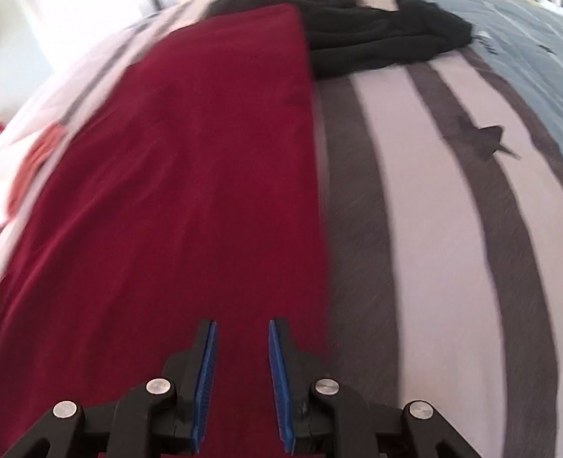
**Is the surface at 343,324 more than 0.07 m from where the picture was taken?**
Yep.

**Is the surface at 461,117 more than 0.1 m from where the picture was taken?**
Yep.

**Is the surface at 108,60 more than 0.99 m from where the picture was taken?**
Nope.

